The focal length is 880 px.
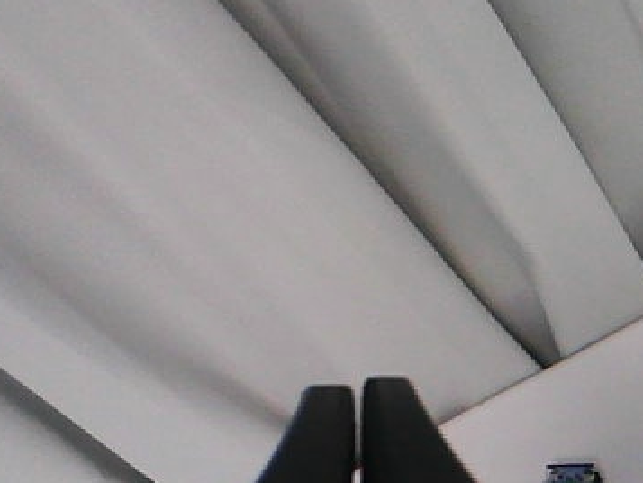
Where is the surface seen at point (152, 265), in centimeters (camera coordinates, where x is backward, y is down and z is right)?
(-53.3, 1.4, -10.0)

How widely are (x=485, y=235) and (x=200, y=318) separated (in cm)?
19.0

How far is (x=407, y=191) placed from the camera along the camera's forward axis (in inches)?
21.34

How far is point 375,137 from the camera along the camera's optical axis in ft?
1.662

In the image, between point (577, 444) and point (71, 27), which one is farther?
point (577, 444)

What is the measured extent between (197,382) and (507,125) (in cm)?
27.3

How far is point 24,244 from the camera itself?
501 mm

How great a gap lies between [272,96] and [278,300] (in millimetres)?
156

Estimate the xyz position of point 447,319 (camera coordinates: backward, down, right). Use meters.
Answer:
(-0.596, 0.053, 0.086)

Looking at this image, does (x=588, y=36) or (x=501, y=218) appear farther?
(x=501, y=218)

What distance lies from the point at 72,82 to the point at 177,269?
5.62 inches

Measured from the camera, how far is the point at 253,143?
0.457 meters

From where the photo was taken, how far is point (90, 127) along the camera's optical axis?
0.452m

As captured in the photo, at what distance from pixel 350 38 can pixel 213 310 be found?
8.34 inches

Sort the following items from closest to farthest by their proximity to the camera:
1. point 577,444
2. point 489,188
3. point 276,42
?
point 276,42 < point 489,188 < point 577,444

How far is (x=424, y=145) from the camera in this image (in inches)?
19.37

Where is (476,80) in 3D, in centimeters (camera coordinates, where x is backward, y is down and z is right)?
(-45.2, -8.4, 8.0)

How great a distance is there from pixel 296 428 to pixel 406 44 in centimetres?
34.6

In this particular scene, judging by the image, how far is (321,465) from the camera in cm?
9.4

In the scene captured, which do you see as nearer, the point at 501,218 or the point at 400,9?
the point at 400,9

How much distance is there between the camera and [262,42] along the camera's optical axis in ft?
1.496

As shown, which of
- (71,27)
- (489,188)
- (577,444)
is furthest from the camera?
(577,444)

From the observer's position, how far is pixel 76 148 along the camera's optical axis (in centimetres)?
46.4
